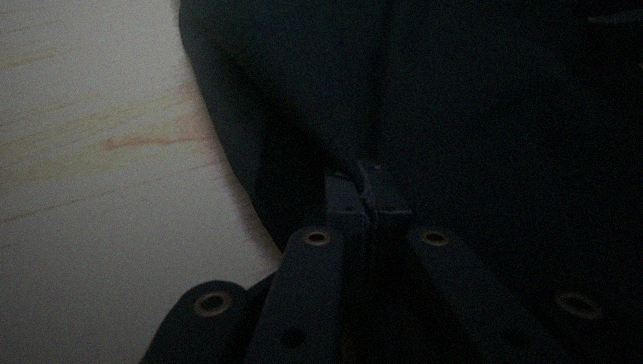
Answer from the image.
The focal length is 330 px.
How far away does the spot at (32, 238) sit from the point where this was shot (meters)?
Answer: 0.090
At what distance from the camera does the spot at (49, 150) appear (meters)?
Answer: 0.099
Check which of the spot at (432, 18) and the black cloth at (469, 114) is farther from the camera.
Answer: spot at (432, 18)
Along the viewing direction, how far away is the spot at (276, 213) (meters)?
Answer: 0.098
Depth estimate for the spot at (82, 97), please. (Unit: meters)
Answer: 0.109
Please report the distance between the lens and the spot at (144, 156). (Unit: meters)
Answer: 0.106
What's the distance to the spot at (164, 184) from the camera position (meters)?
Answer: 0.105
